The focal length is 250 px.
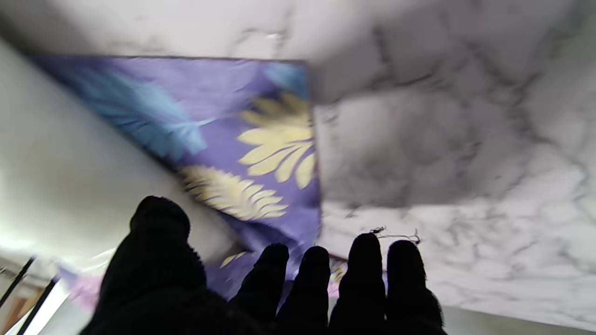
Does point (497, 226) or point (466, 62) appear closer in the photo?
point (466, 62)

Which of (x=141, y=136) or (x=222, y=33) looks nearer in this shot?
(x=222, y=33)

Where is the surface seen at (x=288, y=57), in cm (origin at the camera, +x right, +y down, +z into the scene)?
(-0.2, -4.9, 10.3)

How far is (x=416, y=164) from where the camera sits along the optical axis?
13.6 cm

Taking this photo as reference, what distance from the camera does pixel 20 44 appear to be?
136mm

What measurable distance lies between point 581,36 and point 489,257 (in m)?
0.19

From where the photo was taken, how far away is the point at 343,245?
261 millimetres

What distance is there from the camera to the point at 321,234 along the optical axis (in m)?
0.25

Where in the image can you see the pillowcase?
(261,153)

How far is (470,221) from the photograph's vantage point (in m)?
0.17

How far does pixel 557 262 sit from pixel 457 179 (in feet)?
0.44

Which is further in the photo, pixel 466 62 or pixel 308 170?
pixel 308 170

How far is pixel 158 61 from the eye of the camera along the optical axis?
121 millimetres

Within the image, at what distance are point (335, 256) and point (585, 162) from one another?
21.8cm

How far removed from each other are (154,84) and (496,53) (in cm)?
15.1

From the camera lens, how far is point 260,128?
14.3cm

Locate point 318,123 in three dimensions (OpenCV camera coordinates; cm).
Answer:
(1.3, -2.8, 12.9)

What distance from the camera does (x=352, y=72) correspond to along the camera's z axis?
4.00 inches
